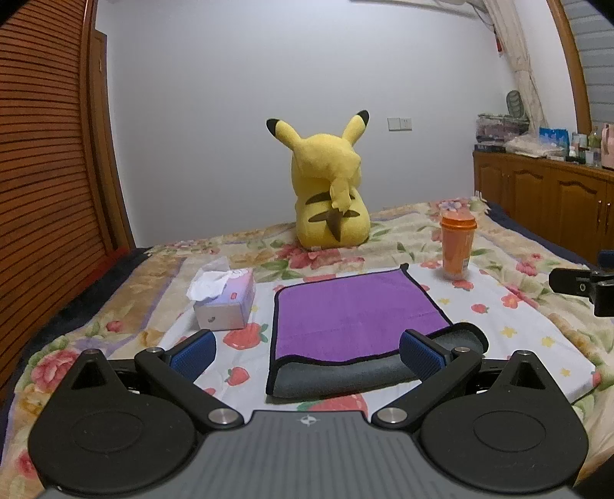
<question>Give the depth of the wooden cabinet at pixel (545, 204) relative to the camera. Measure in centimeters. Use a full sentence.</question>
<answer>The distance from the camera to the wooden cabinet at pixel (545, 204) is 116cm.</answer>
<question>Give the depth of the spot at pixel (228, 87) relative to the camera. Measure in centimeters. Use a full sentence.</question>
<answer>The distance from the camera to the spot at pixel (228, 87) is 153cm.</answer>
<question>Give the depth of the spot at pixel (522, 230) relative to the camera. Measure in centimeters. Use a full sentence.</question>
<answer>The distance from the camera to the spot at pixel (522, 230) is 85cm.</answer>
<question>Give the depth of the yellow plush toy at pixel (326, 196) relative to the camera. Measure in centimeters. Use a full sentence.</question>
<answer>The distance from the camera to the yellow plush toy at pixel (326, 196) is 85cm.</answer>
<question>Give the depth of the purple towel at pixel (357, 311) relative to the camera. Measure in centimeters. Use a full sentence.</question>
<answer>The distance from the camera to the purple towel at pixel (357, 311) is 51cm.</answer>
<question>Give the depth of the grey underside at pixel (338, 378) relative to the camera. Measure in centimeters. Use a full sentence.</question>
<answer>The distance from the camera to the grey underside at pixel (338, 378) is 34cm.</answer>
